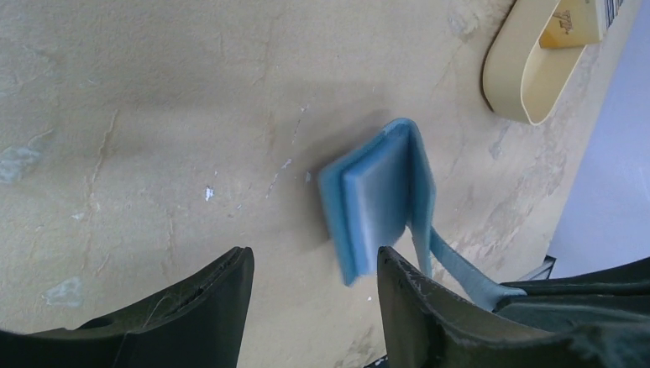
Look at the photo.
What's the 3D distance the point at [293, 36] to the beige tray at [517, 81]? ~8.7 inches
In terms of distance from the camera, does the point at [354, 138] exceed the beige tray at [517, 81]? no
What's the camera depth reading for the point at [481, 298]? ~7.4 inches
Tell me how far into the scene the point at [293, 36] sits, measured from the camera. ~8.4 inches
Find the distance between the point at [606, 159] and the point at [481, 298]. ~24.6 inches
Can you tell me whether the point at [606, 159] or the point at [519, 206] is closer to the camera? the point at [519, 206]
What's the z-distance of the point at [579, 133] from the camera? ~23.2 inches
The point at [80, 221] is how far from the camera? ~6.8 inches
